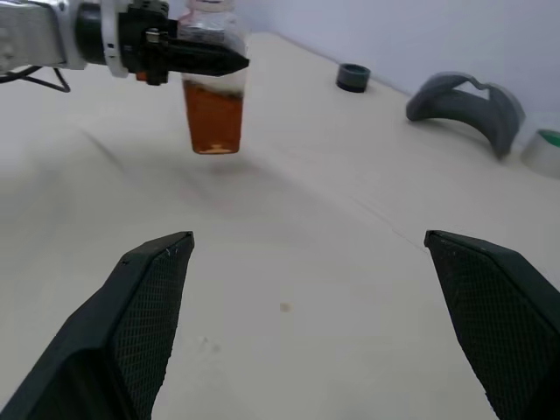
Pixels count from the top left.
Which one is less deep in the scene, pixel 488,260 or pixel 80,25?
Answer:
Pixel 488,260, by the look of it.
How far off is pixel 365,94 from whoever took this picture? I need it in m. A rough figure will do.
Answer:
It's roughly 0.69 m from the lens.
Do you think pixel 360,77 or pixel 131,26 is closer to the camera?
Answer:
The nearer one is pixel 131,26.
